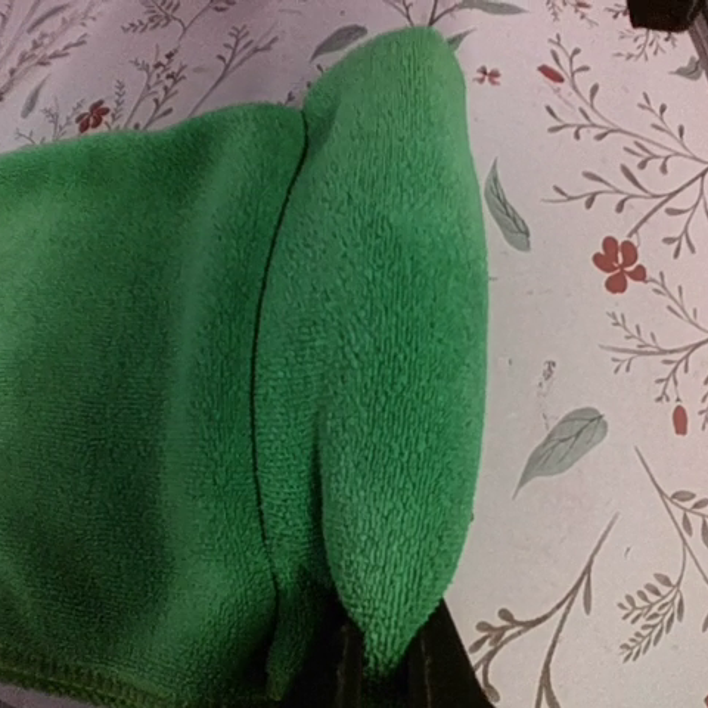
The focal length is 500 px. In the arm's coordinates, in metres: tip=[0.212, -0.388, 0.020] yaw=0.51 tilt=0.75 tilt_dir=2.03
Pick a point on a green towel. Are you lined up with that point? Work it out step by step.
Green towel: at (202, 332)
Spot straight below the gripper: (385, 601)
Gap right in the image ≈ -0.039 m
Gap up in the image ≈ 0.055 m
Image right, in the arm's axes = (cos(yaw), sin(yaw)) = (cos(0.51), sin(0.51)) = (0.873, 0.488)
Image up, in the arm's axes = (-sin(yaw), cos(yaw)) = (-0.488, 0.873)
Move = gap right × image right + gap up × image up = -0.039 × (0.873, 0.488) + 0.055 × (-0.488, 0.873) = (-0.061, 0.029) m
New position = tip + move = (0.212, -0.388) + (-0.061, 0.029) = (0.151, -0.359) m
Distance to move = √((-0.061)² + 0.029²) = 0.068 m
Lined up (within 0.02 m)? 0.068 ≥ 0.02, so no
